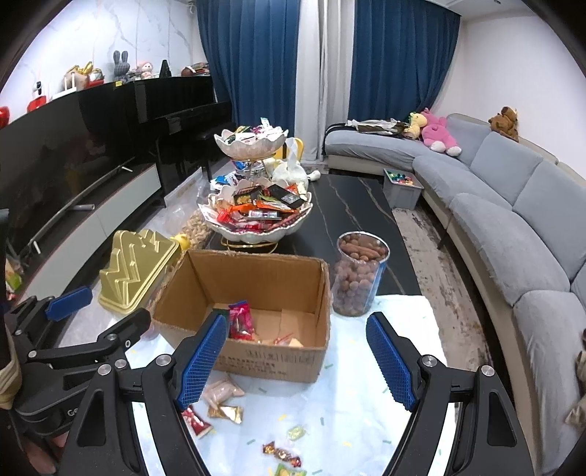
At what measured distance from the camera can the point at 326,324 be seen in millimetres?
257

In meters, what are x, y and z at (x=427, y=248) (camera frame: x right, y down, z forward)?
(0.820, -0.022, 1.240)

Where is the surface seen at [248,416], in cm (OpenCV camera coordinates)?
(-7.5, 25.9, 28.0)

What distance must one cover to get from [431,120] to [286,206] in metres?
2.333

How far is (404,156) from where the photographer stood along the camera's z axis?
1.571 meters

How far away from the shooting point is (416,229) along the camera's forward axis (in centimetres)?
138.8

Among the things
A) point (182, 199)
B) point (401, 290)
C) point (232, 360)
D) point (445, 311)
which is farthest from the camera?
point (445, 311)

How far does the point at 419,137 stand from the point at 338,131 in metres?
0.960

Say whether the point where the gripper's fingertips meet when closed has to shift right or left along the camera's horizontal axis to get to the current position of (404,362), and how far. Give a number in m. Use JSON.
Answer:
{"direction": "right", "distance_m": 0.042}

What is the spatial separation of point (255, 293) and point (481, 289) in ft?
3.281

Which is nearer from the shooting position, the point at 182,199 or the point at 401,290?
the point at 401,290

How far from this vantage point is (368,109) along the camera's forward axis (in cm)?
204.8

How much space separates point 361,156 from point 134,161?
187.8cm

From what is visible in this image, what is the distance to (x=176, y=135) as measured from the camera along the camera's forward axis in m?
1.573

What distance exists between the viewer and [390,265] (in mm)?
556

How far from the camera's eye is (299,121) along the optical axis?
217.3cm

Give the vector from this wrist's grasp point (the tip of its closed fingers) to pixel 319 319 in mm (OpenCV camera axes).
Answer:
(36, 72, 220)

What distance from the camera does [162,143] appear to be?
144.9 centimetres

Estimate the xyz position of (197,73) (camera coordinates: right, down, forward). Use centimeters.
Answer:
(-109.8, -197.4, 172.7)

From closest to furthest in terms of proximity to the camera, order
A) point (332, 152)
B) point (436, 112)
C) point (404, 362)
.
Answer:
point (404, 362) < point (332, 152) < point (436, 112)

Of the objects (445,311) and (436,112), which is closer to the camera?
(445,311)

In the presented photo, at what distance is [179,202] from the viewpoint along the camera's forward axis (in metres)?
0.533

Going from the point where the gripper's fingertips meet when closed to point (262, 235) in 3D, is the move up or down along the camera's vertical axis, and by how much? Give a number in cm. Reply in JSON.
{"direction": "up", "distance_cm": 7.2}

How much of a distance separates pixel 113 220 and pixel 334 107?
2.362m

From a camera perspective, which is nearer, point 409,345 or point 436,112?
point 409,345

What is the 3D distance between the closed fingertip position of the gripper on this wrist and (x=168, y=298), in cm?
25.3

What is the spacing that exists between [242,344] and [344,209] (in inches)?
24.70
